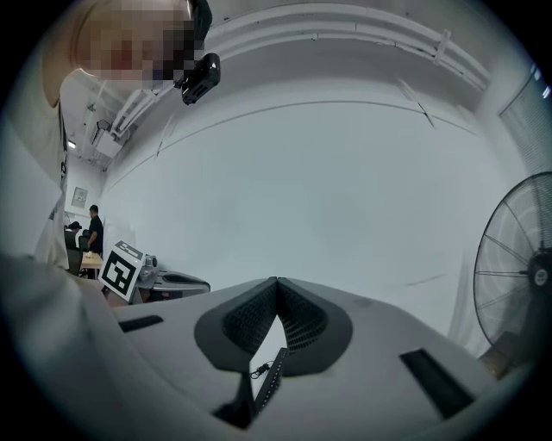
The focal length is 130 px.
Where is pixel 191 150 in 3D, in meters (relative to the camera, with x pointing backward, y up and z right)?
(-0.871, 0.549, -0.702)

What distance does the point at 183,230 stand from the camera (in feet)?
2.380

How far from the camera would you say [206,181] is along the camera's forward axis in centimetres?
75.5

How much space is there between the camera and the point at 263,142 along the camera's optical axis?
2.348 ft

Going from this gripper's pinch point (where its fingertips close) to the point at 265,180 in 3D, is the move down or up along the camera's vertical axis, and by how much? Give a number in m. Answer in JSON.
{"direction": "up", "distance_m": 0.249}

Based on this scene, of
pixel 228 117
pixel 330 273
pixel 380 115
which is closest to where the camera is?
pixel 330 273

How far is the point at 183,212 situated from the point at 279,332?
893 millimetres

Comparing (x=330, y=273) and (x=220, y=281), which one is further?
(x=220, y=281)

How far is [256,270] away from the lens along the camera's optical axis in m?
0.580

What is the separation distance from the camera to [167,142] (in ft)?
3.369

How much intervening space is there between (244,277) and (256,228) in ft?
0.811

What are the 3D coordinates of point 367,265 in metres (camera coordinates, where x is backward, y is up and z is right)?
(-0.476, -0.207, 0.388)

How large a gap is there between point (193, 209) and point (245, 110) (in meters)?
0.838

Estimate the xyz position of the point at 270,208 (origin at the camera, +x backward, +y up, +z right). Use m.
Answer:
(-0.626, 0.044, -0.035)

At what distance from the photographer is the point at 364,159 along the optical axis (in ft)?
1.853

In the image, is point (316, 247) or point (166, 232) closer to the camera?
point (316, 247)

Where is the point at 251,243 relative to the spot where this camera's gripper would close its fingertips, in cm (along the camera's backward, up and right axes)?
(-50.5, -7.0, -11.9)

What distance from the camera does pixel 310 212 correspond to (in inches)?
22.79

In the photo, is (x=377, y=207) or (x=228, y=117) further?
(x=228, y=117)

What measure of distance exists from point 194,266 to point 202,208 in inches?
13.85

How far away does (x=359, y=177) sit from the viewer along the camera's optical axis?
0.557 metres

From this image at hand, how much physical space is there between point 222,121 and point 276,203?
0.874 meters

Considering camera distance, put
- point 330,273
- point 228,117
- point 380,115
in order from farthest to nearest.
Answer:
1. point 228,117
2. point 380,115
3. point 330,273

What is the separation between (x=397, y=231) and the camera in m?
0.469

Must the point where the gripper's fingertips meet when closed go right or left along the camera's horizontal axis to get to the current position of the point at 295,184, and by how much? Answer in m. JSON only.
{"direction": "right", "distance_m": 0.094}

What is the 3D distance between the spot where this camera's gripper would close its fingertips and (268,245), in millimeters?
493

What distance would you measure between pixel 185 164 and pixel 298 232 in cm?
98.6
